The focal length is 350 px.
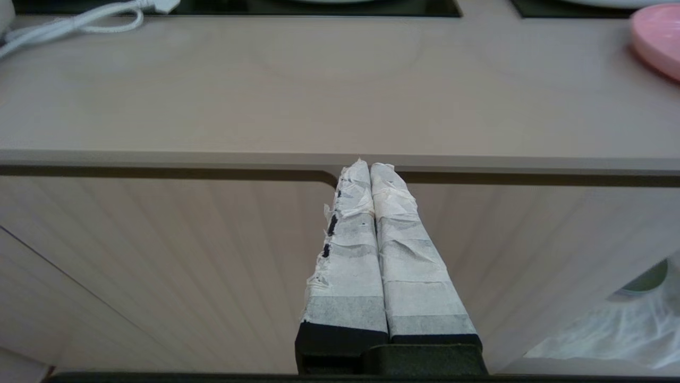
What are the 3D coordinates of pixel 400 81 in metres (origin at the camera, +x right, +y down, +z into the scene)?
(0.065, -0.123, 0.370)

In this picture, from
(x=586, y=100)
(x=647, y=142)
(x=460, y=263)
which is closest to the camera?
(x=647, y=142)

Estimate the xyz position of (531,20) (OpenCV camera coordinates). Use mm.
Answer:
(258, -236, 459)

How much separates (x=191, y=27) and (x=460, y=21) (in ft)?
1.17

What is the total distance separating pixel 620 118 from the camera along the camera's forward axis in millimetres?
329

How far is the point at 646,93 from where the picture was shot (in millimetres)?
354

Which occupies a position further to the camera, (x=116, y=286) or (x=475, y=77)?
(x=116, y=286)

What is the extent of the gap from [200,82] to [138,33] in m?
0.15

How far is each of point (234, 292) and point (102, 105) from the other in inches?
12.09

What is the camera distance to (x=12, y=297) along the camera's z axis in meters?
0.58

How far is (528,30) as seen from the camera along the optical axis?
0.44m

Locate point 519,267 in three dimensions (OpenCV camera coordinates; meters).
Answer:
(0.227, 0.090, 0.434)

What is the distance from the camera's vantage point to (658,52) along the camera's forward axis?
36.1 cm

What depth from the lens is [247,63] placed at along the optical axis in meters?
0.39

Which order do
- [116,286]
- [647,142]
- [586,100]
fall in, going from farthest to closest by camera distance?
1. [116,286]
2. [586,100]
3. [647,142]

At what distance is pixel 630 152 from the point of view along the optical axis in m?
0.30

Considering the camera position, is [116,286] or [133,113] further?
[116,286]

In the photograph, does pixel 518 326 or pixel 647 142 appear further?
pixel 518 326

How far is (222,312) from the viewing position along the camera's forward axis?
0.59 metres

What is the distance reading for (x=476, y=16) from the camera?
0.47m

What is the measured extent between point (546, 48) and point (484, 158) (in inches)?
8.78

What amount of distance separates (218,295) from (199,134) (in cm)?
31.0

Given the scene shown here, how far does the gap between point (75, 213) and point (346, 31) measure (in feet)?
1.26
